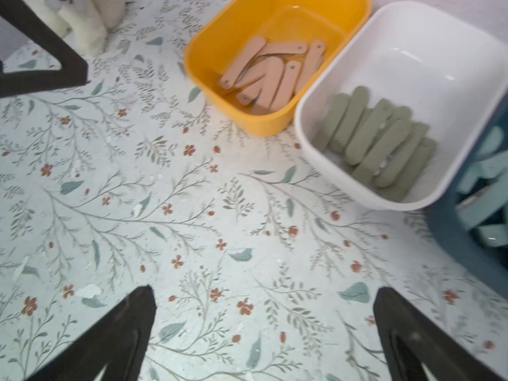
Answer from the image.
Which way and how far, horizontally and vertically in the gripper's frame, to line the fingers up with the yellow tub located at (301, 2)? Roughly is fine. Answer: right by 6cm and up by 15cm
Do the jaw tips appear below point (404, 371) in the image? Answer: no
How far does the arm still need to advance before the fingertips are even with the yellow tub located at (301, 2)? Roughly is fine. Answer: approximately 39cm
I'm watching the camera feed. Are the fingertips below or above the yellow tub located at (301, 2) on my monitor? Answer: below
